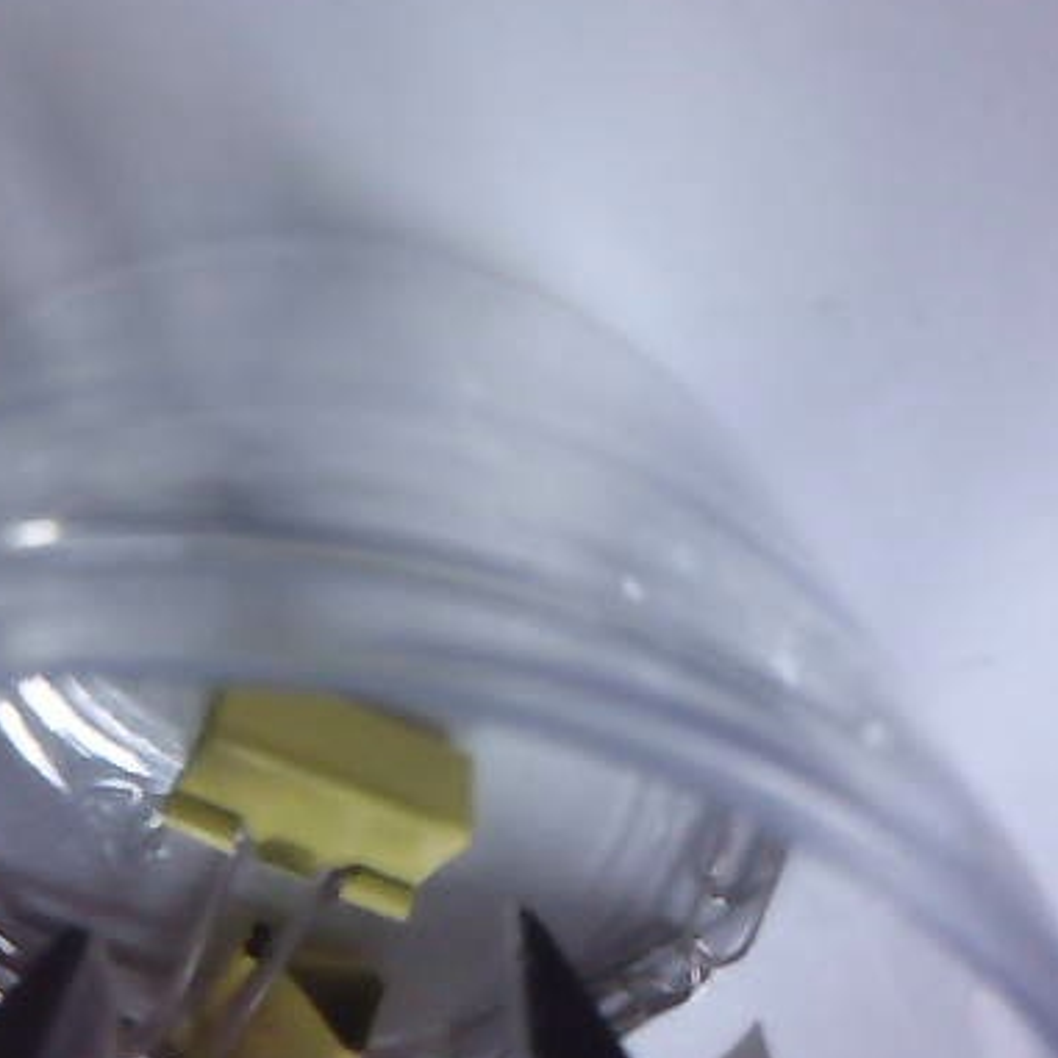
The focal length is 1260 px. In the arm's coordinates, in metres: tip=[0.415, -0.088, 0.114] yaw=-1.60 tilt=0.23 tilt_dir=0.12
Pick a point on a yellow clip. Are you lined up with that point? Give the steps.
Yellow clip: pixel (329, 798)
Where the gripper would land: (333, 823)
Error right in the image: about 0.000 m
Error up in the image: about 0.003 m
Image right, in the arm's axes = (cos(yaw), sin(yaw)) = (cos(-1.60), sin(-1.60)) = (-0.029, -1.000)
Image up, in the arm's axes = (-sin(yaw), cos(yaw)) = (1.000, -0.029)
Move = error right * image right + error up * image up = 0.000 * (-0.029, -1.000) + 0.003 * (1.000, -0.029) = (0.003, 0.000) m
Target = tip + move = (0.415, -0.088) + (0.003, 0.000) = (0.418, -0.088) m
Distance to move = sqrt(0.003^2 + 0.000^2) = 0.003 m
Lined up (within 0.02 m)? 0.003 < 0.02, so yes
